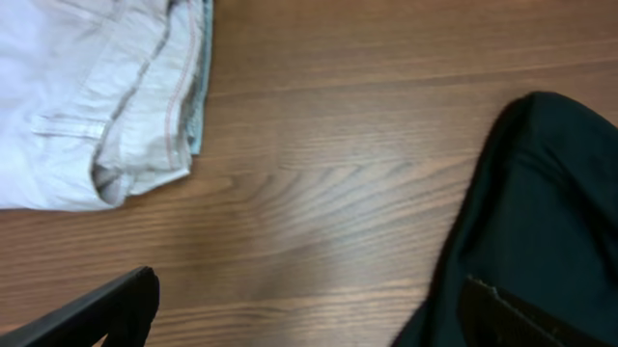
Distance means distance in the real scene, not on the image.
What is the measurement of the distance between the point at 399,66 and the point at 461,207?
16.6 centimetres

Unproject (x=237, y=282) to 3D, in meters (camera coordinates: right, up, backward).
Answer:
(-0.071, -0.105, -0.304)

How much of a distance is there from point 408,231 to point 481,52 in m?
0.222

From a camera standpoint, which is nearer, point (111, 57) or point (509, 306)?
point (509, 306)

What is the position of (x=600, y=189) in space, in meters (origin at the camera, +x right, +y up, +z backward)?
(0.296, -0.015, -0.317)

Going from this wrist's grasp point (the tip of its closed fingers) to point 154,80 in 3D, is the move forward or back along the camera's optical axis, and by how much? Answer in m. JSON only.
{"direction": "forward", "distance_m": 0.141}

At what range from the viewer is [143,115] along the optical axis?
0.222m

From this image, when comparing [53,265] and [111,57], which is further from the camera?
[53,265]

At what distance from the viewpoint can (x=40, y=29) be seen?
9.68 inches

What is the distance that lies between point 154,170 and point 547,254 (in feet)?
1.254

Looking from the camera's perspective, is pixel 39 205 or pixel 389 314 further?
pixel 389 314

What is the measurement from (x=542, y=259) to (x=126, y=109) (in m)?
0.404

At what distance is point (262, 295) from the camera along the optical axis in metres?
0.303

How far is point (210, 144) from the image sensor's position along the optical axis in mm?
323

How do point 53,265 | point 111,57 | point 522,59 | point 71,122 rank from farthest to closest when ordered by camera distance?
1. point 522,59
2. point 53,265
3. point 111,57
4. point 71,122

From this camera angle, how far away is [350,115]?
33.5 centimetres

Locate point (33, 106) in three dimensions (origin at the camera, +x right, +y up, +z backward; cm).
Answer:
(-19.9, 4.9, -22.3)

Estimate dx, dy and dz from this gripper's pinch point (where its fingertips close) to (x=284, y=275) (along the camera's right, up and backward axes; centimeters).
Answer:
(-2.4, -6.5, -21.2)

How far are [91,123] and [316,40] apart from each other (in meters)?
0.235

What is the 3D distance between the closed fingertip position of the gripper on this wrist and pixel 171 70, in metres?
0.214

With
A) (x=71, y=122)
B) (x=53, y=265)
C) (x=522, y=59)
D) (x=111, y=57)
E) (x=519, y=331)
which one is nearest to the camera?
(x=519, y=331)

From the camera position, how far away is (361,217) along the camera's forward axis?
32.0 cm

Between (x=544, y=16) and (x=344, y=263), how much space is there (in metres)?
0.371

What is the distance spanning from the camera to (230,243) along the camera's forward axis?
309 mm

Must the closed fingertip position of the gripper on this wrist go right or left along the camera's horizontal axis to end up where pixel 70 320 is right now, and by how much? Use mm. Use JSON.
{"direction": "left", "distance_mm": 47}

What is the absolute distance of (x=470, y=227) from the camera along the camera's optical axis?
0.319 meters

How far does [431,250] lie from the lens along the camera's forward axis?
0.319 metres
